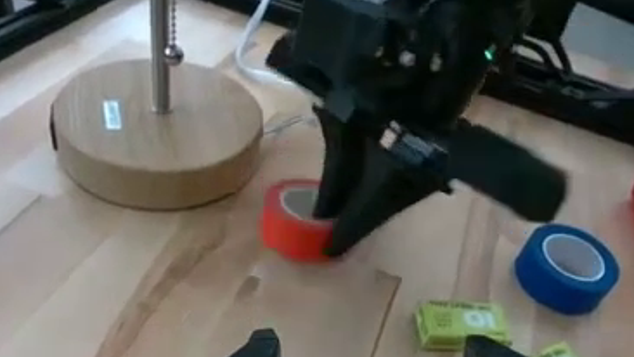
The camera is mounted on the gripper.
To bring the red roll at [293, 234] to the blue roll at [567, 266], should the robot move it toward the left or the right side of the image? Right.
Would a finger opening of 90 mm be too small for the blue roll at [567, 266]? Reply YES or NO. NO.
